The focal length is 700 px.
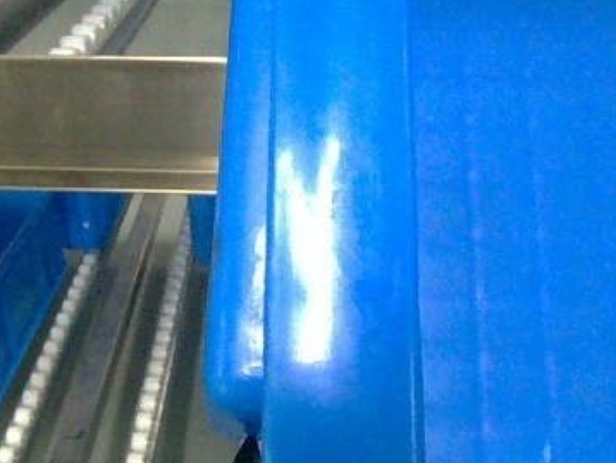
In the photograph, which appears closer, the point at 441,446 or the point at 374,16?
the point at 374,16

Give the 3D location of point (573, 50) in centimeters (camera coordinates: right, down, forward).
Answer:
(9.7, -6.6, 27.1)

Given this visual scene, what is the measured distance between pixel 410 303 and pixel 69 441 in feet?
2.790

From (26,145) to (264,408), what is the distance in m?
0.471

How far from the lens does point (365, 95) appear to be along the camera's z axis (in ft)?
0.257

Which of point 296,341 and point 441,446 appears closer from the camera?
point 296,341

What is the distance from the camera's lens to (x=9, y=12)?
0.610m

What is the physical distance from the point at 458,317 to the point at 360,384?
171 mm

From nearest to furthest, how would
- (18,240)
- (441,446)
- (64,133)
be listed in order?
(441,446) < (64,133) < (18,240)

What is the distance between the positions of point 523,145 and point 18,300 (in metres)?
0.909

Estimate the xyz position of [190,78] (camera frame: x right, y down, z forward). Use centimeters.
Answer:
(-7.8, -10.0, 45.9)

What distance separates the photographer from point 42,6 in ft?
2.310

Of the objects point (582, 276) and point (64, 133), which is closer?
point (582, 276)

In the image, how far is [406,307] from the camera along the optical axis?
0.229ft

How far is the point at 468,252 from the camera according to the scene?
0.240m

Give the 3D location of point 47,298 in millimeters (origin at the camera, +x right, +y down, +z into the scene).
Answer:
(-425, 109, 1093)

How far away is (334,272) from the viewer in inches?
2.83

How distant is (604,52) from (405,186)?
23.0cm

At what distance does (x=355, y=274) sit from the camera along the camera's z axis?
72 mm

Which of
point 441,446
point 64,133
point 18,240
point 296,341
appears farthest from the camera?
point 18,240

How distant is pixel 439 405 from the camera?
8.68 inches

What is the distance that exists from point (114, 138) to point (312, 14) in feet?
1.419

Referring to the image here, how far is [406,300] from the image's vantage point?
70 mm
